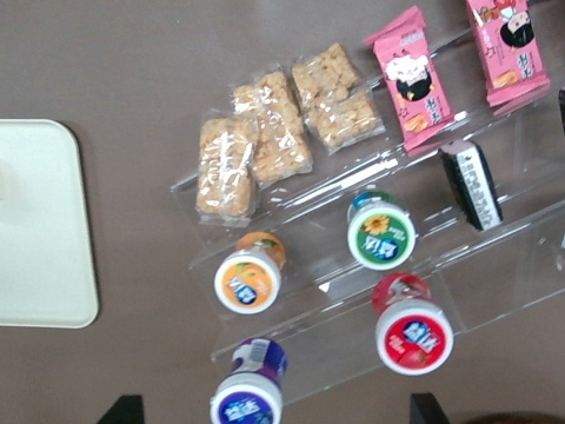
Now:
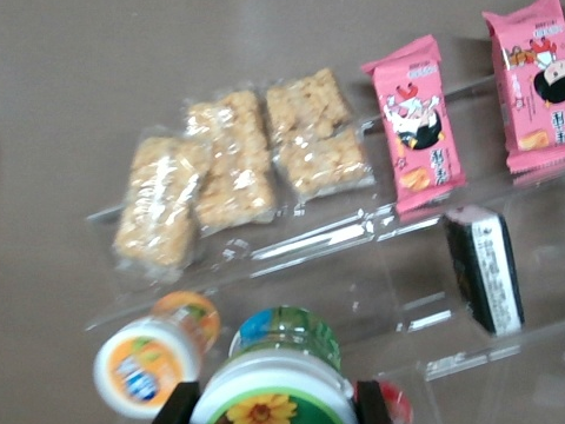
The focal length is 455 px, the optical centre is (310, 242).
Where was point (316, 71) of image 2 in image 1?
[328, 46]
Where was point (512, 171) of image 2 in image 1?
[491, 105]
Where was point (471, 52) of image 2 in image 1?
[452, 8]
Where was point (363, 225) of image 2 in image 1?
[381, 163]
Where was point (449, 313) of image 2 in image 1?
[454, 220]
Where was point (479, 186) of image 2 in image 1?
[467, 121]
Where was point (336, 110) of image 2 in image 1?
[348, 76]
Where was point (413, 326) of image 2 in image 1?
[430, 237]
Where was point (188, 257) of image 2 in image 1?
[252, 207]
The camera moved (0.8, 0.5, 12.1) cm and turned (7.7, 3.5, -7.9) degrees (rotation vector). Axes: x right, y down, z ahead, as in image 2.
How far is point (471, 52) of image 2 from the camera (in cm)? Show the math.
Match in image 1: (452, 8)
Lens distortion: small
Corrected for the turn = (452, 8) rotated by (-7.7, -3.5, 7.9) degrees = (440, 102)
Parallax in y = 102 - 52 = 50 px
Pixels from centre = 102 - 242 = -140 px
Depth = (focal length * move down - pixels from centre * move ahead) / parallax = (455 * 0.5 - (-140) * 12.1) / 50 = (227.5 - (-1694)) / 50 = 1921.5 / 50 = 38.4 cm
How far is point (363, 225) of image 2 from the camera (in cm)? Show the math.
Match in image 1: (381, 163)
Lens distortion: small
Corrected for the turn = (381, 163) rotated by (-7.7, -3.5, 7.9) degrees = (358, 233)
Parallax in y = 233 - 225 = 8 px, too small to triangulate
Depth by eye: about 41.1 cm
